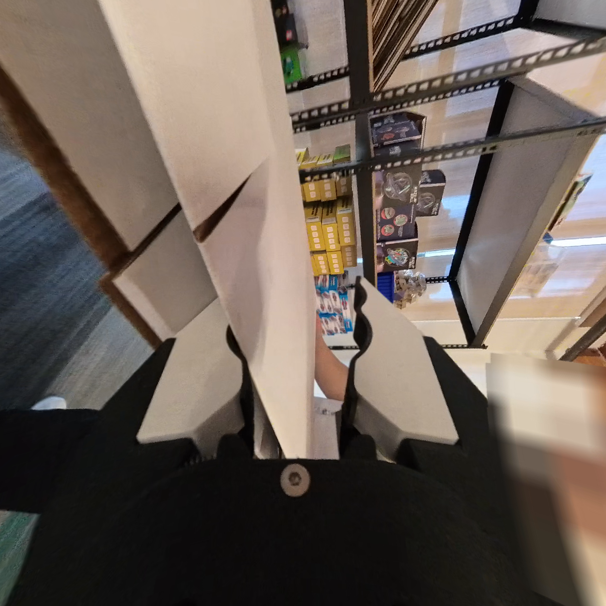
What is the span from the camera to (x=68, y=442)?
1.828 feet

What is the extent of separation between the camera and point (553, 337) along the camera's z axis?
2318 millimetres

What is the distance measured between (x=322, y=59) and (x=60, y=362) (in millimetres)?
1704

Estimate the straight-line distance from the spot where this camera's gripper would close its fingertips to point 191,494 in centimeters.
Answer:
11.8

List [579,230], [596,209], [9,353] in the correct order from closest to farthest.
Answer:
[9,353]
[596,209]
[579,230]

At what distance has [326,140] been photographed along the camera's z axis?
4.459ft

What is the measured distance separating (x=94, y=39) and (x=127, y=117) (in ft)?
0.07

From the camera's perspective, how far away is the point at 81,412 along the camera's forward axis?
0.63m

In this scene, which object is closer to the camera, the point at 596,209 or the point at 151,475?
the point at 151,475

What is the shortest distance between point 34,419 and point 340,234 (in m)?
1.18

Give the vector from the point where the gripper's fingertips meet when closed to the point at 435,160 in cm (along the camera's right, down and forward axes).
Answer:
(42.5, -44.1, 66.0)

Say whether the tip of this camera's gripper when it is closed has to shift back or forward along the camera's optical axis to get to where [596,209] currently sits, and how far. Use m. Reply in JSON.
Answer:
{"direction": "forward", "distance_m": 1.269}

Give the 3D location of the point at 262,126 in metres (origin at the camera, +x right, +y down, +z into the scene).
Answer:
(-0.021, -0.091, 0.132)

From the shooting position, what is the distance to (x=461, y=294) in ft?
5.94

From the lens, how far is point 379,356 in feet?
0.27

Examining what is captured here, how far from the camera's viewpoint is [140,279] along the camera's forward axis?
0.10 metres

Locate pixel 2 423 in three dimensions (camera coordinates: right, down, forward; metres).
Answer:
(-0.766, 0.307, 0.649)

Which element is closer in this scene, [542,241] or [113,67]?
[113,67]

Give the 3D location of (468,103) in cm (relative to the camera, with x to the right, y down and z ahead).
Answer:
(75.4, -91.2, 116.0)

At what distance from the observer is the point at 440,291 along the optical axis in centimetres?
204.5

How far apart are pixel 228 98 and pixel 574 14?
1.32 meters

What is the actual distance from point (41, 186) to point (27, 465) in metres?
0.95

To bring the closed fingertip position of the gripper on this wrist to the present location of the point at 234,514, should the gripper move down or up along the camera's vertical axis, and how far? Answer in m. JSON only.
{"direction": "down", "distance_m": 0.052}

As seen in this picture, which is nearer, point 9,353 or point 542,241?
point 9,353

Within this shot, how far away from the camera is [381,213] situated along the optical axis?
1.06m

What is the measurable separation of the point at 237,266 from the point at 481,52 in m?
1.56

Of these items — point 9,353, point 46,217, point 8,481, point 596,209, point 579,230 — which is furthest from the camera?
point 579,230
